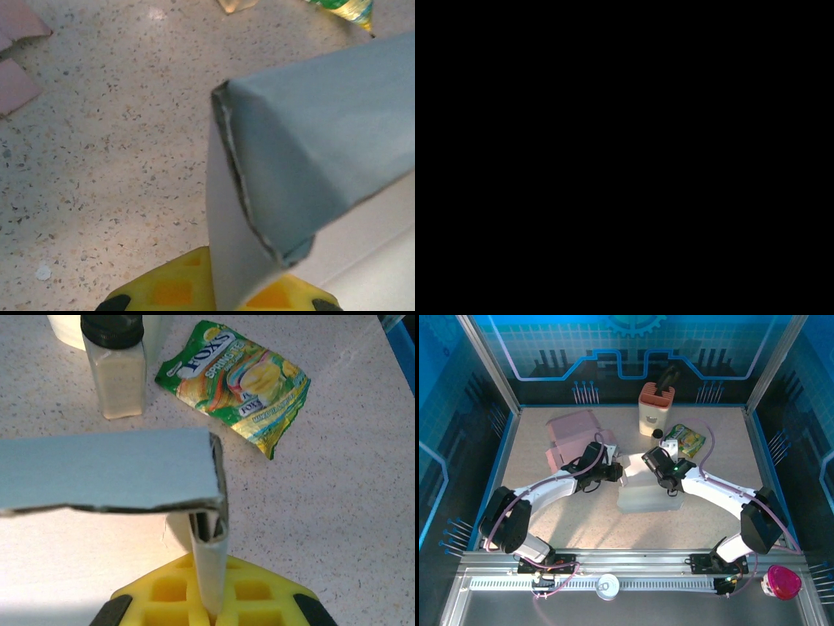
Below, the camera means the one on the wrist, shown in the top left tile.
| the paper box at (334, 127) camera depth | 4.3 cm |
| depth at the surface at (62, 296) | 16.0 cm |
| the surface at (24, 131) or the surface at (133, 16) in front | the surface at (24, 131) |
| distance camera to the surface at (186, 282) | 6.9 cm |
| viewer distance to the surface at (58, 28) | 19.6 cm |
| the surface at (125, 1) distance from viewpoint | 22.2 cm |
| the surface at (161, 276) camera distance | 7.2 cm |
